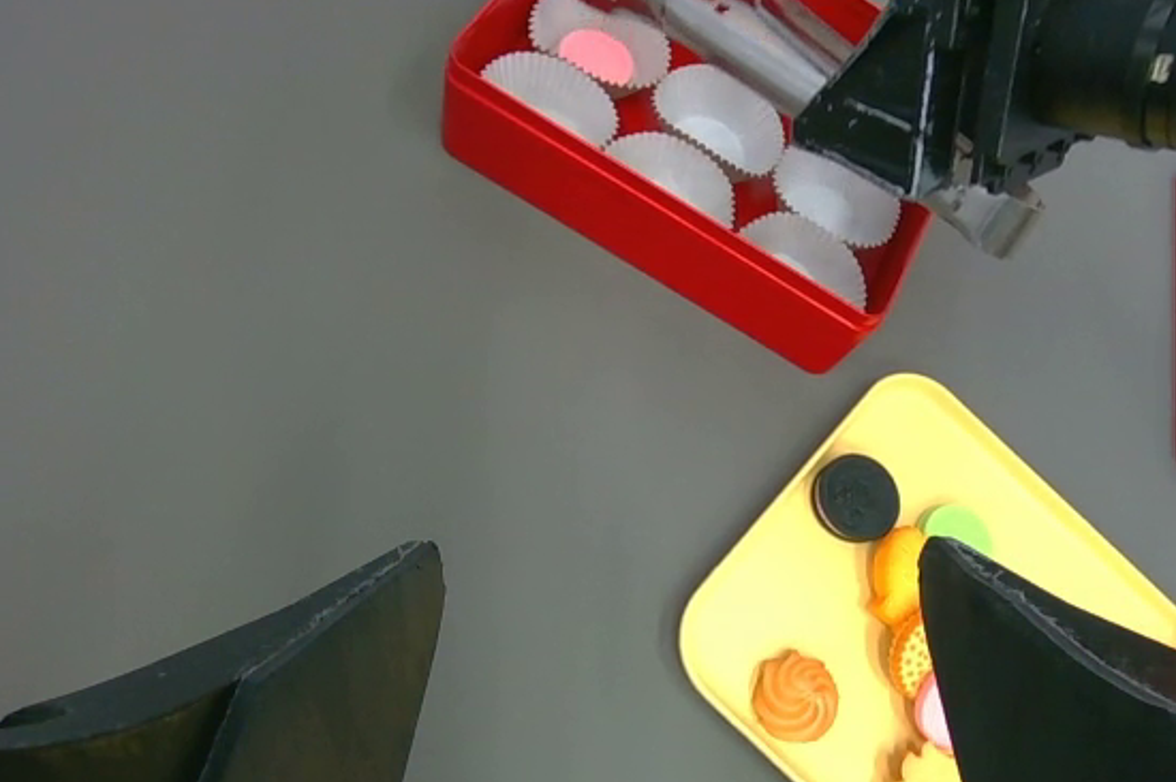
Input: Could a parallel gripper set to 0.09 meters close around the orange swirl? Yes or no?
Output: yes
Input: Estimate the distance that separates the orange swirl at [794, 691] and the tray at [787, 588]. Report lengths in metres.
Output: roughly 0.051 meters
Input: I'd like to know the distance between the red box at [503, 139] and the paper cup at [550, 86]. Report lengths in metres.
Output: I get 0.056 meters.
